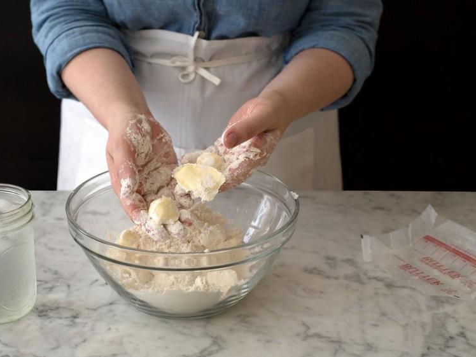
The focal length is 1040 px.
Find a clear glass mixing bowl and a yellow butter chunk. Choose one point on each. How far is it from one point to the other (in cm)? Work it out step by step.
Clear glass mixing bowl: at (181, 268), depth ≈ 92.7 cm
Yellow butter chunk: at (199, 180), depth ≈ 99.1 cm
Difference in the image plane ≈ 8.2 cm
Depth difference = 99.1 - 92.7 = 6.4 cm
Total distance = sqrt(difference in the image plane^2 + depth difference^2) = sqrt(8.2^2 + 6.4^2) = 10.4 cm
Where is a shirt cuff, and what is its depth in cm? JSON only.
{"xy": [343, 49], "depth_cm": 121.0}
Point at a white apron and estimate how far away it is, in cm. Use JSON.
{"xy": [205, 107], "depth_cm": 127.8}
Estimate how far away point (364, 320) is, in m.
0.973
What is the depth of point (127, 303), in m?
0.994
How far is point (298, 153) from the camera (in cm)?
133.1
